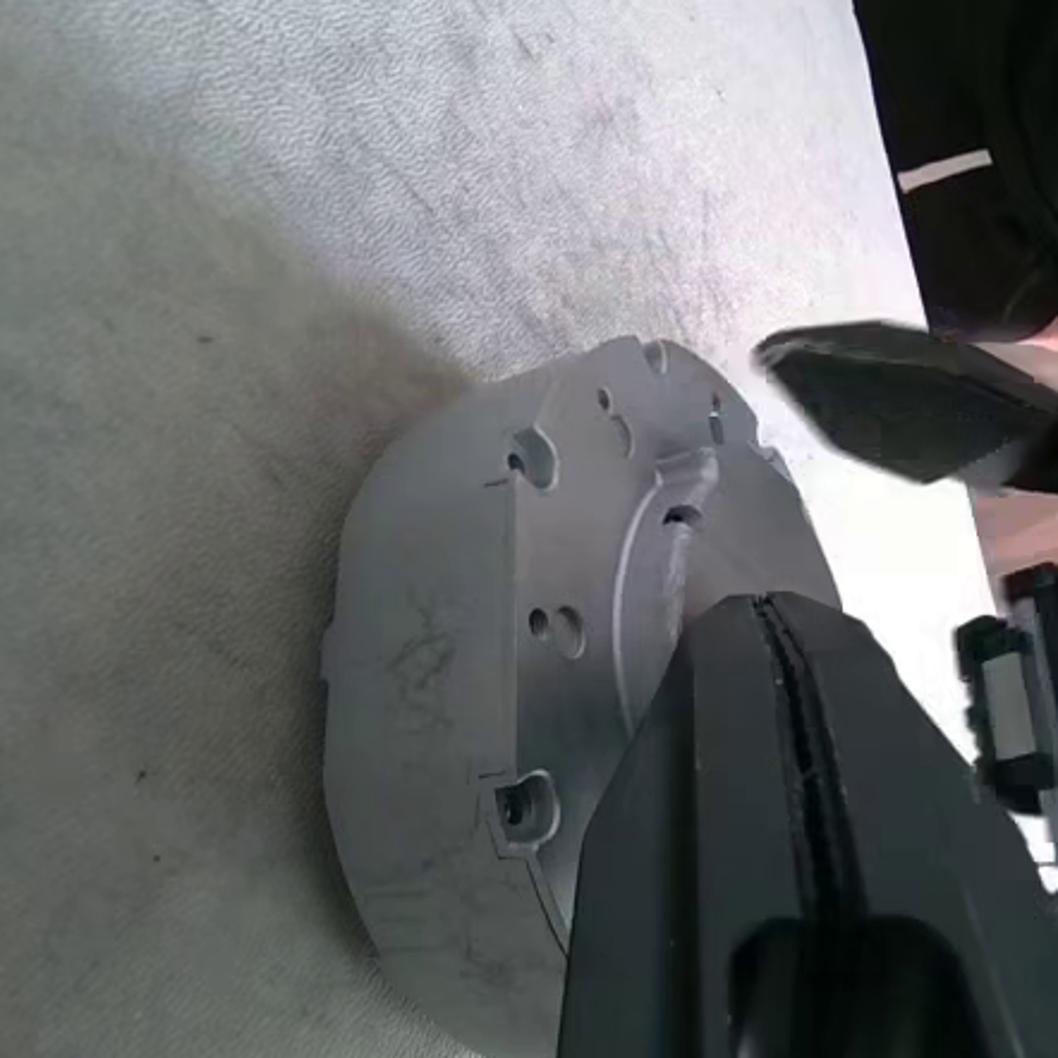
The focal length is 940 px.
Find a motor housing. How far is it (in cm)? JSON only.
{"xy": [424, 755], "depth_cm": 9.2}
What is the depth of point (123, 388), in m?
0.09
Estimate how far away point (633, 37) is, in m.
0.23
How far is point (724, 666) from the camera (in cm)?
8.4
